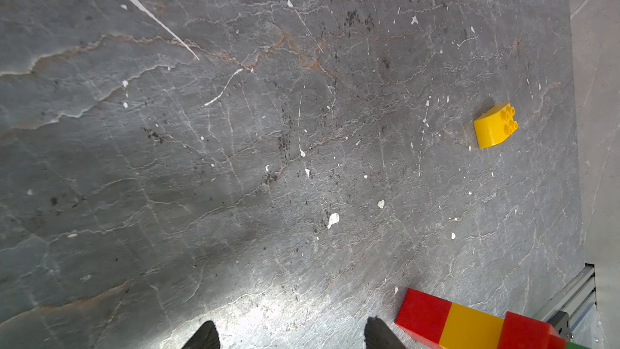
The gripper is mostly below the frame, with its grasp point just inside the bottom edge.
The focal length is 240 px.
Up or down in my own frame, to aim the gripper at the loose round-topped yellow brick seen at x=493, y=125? It's up in the gripper's frame.
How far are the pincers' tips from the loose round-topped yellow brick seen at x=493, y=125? I estimate 309 millimeters.
